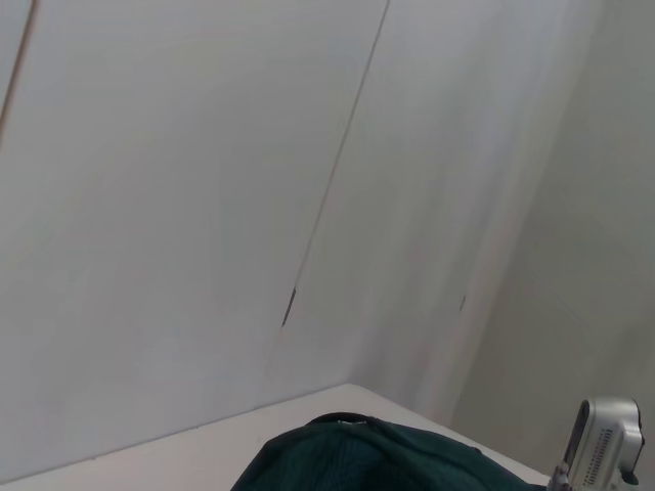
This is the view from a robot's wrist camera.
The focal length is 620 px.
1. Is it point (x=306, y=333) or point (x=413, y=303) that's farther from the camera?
Point (x=413, y=303)
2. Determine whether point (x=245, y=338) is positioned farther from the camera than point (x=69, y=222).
Yep
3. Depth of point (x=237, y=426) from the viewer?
63.6 centimetres
